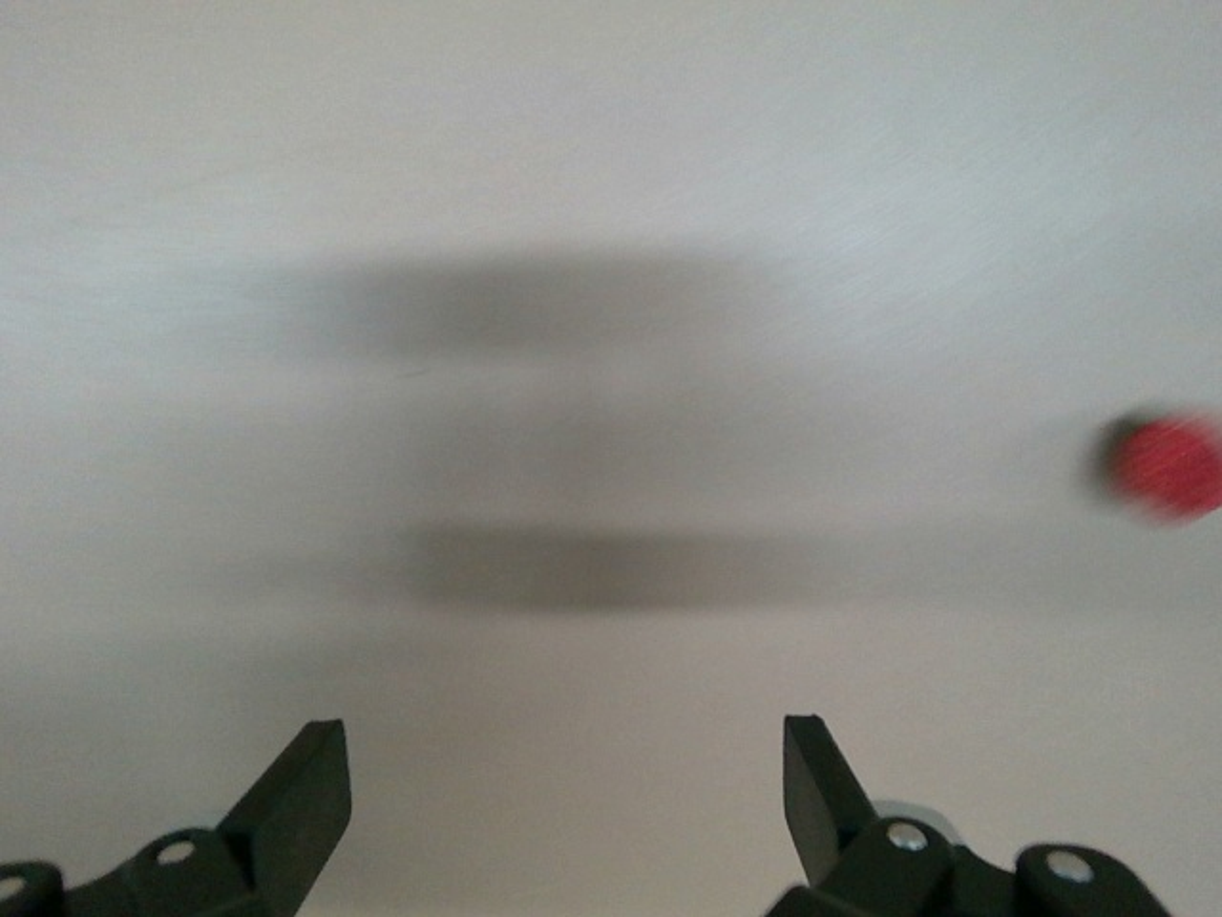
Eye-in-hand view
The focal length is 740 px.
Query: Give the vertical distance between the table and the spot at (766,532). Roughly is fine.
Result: 0 cm
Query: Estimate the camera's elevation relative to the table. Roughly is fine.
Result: 24 cm
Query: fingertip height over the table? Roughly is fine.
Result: 10 cm
